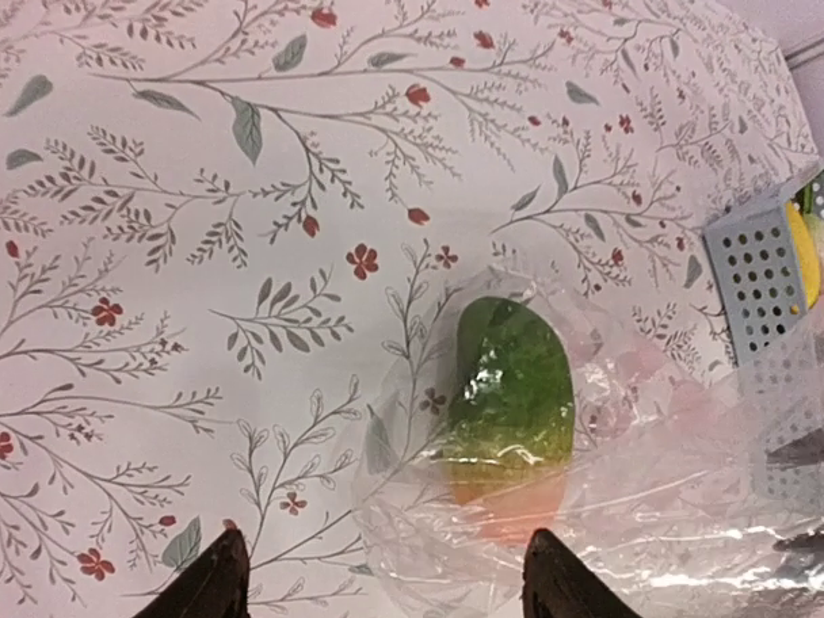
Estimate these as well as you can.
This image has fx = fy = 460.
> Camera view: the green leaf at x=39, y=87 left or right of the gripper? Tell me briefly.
left
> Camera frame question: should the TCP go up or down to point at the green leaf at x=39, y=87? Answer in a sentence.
Nudge it up.
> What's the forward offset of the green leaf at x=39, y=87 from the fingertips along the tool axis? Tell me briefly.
15.4 centimeters from the fingertips.
